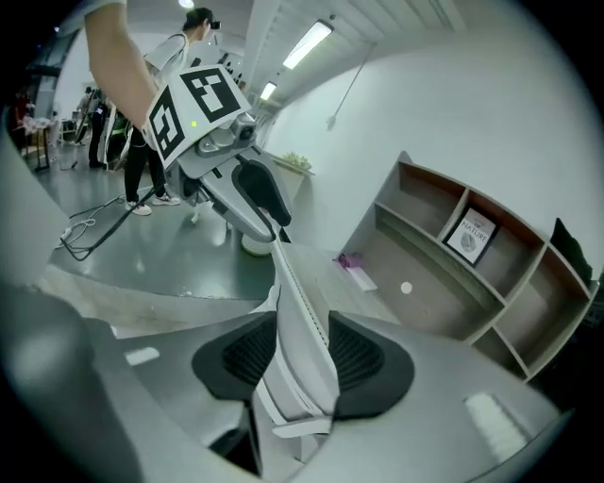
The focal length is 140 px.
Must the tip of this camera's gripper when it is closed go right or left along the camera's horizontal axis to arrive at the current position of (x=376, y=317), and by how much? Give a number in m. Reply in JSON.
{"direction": "right", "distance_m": 0.291}

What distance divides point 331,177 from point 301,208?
42.5cm

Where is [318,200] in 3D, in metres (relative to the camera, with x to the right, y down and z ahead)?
(0.142, -0.339, 1.147)

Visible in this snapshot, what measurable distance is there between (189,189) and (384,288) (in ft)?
2.521

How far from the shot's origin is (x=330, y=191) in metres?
1.040

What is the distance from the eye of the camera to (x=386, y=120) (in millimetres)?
665

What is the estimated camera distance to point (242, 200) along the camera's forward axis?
131mm

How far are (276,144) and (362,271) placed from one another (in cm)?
290.9

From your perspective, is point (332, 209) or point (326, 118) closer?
point (332, 209)

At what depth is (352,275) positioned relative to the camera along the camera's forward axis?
654mm

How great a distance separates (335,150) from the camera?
1.051 meters

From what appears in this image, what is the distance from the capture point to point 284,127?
7.797 feet

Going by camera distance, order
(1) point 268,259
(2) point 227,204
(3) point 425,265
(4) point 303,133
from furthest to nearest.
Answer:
(4) point 303,133 > (1) point 268,259 > (3) point 425,265 > (2) point 227,204

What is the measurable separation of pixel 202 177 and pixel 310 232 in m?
1.087

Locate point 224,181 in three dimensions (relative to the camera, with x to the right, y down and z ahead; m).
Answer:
(-0.074, -0.057, 0.121)

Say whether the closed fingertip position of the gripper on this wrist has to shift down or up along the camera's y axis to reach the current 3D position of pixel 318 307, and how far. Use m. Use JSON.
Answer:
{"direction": "down", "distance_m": 0.145}

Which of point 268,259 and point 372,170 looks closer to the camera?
point 372,170

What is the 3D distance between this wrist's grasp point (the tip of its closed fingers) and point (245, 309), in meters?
0.900

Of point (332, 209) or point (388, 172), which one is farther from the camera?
point (332, 209)

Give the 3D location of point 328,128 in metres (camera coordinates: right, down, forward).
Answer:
(0.269, -1.101, 1.167)

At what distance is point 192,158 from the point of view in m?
0.100

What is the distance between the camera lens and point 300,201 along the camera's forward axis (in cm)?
139.0

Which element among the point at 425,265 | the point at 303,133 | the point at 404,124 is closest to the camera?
the point at 425,265

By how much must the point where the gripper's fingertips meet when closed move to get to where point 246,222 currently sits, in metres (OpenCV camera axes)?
(-0.046, -0.072, 0.027)

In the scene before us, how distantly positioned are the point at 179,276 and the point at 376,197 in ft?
3.741

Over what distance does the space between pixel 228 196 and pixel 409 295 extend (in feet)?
2.346

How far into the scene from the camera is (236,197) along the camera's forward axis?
0.418ft
